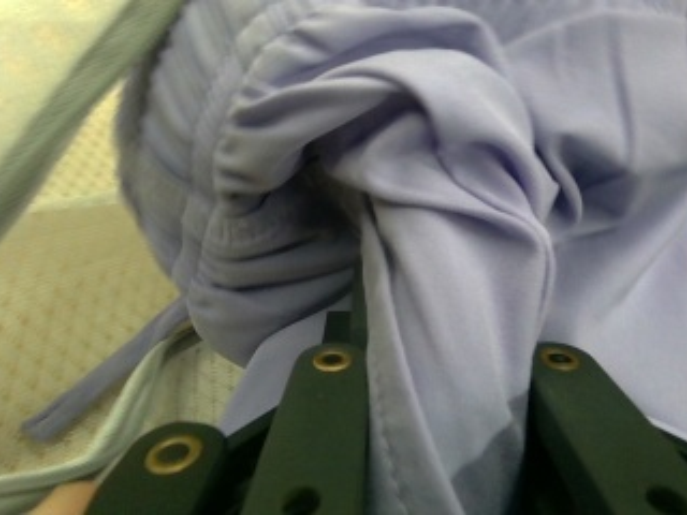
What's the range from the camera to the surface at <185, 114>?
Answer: Around 9.1 centimeters.
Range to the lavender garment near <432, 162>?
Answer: The camera is 7.5 centimeters from the lavender garment near <432, 162>.
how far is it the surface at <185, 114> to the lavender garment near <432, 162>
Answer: ~4.9 centimeters
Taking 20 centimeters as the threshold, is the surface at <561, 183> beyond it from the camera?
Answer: no
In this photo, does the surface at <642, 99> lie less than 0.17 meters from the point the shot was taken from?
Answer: yes
